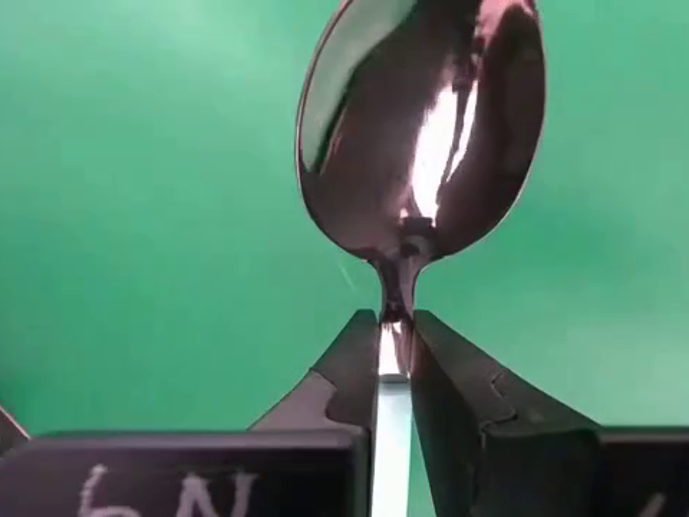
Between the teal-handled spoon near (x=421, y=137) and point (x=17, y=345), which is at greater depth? point (x=17, y=345)
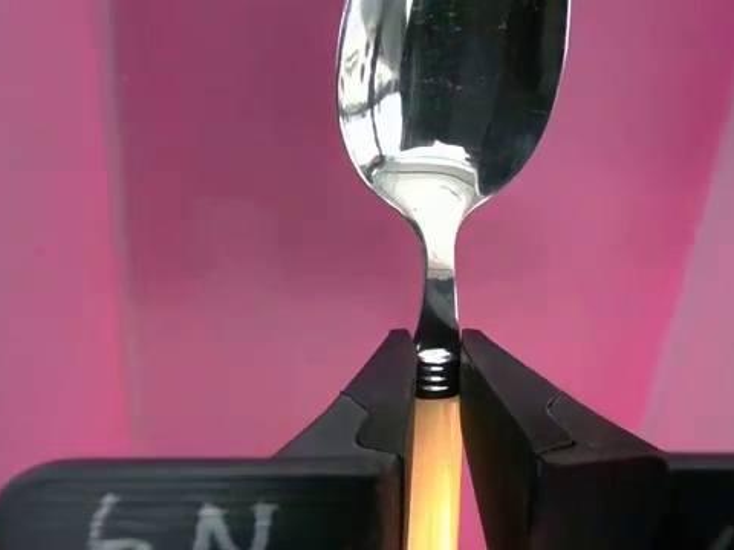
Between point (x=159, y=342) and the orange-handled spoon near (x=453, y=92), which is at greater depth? point (x=159, y=342)
